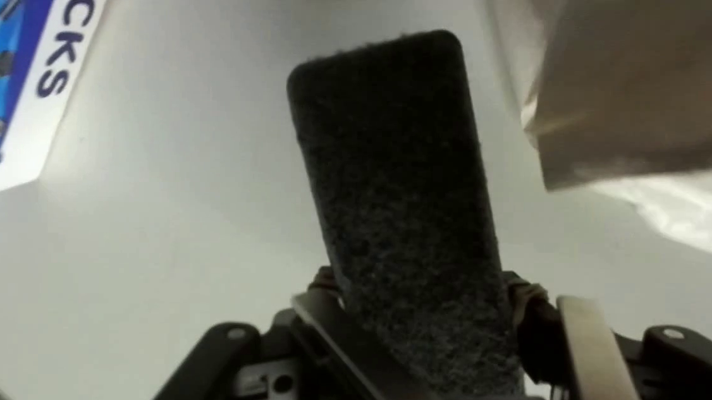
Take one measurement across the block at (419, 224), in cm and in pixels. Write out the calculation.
Physical size ≈ 5.0 cm
Edge pixels: (324, 242), (491, 211)
Size in pixels = √((491 − 324)² + (242 − 211)²) = 170 px
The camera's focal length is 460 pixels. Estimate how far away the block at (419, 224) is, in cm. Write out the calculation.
Distance = focal length × physical size / size in pixels = 460 × 5.0 / 170 = 13.5 cm
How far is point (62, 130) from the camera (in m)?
0.247
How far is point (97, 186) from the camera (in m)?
0.254
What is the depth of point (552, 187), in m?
0.223
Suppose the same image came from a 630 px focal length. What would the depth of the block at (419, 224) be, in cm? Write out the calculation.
Distance = focal length × physical size / size in pixels = 630 × 5.0 / 170 = 18.5 cm
